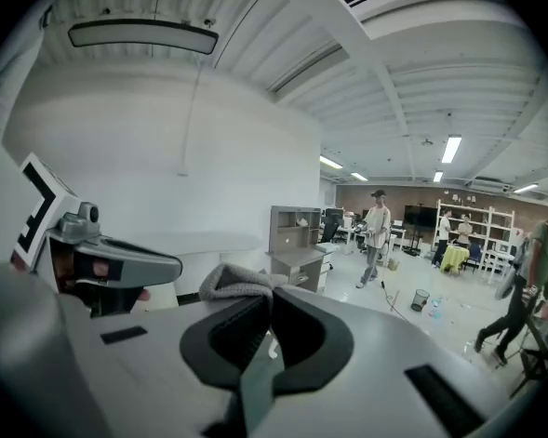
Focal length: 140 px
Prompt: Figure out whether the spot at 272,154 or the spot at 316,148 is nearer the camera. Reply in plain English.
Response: In the depth comparison of the spot at 316,148 and the spot at 272,154, the closer one is the spot at 272,154.

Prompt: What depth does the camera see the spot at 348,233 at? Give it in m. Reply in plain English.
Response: The spot at 348,233 sits 3.73 m from the camera.

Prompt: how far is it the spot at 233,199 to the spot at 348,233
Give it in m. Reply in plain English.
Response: The spot at 233,199 and the spot at 348,233 are 3.47 m apart.

